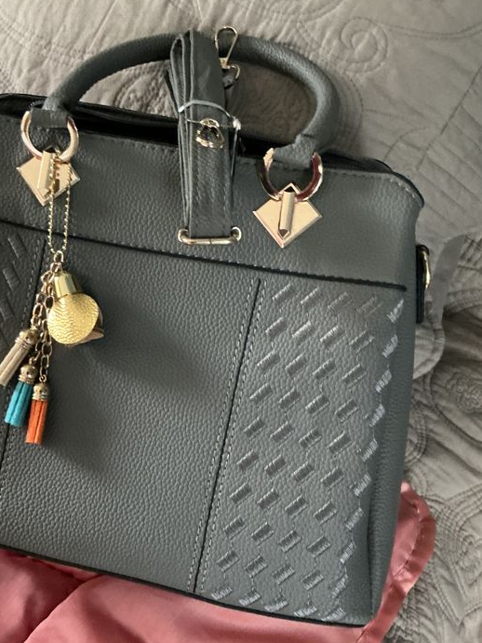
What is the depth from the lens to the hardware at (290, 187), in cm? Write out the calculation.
Opposite edges: (261, 174), (323, 174)
Physical span parallel to the image plane ≈ 3.6 cm
Span in pixels = 323 - 261 = 62 px
Focal length ≈ 750 px
Depth = focal length · physical span / span in pixels = 750 · 3.6 / 62 = 43.5 cm
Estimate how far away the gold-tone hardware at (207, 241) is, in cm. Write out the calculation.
Opposite edges: (177, 238), (242, 235)
Physical span parallel to the image plane ≈ 3.8 cm
Span in pixels = √((242 - 177)² + (238 - 235)²) = 65 px
Depth = focal length · physical span / span in pixels = 750 · 3.8 / 65 = 43.8 cm
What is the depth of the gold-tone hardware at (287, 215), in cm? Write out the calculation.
Opposite edges: (268, 234), (309, 200)
Physical span parallel to the image plane ≈ 3.1 cm
Span in pixels = √((309 - 268)² + (234 - 200)²) = 53 px
Depth = focal length · physical span / span in pixels = 750 · 3.1 / 53 = 43.9 cm
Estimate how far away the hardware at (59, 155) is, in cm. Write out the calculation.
Opposite edges: (20, 135), (78, 135)
Physical span parallel to the image plane ≈ 3.6 cm
Span in pixels = 78 - 20 = 58 px
Depth = focal length · physical span / span in pixels = 750 · 3.6 / 58 = 46.6 cm
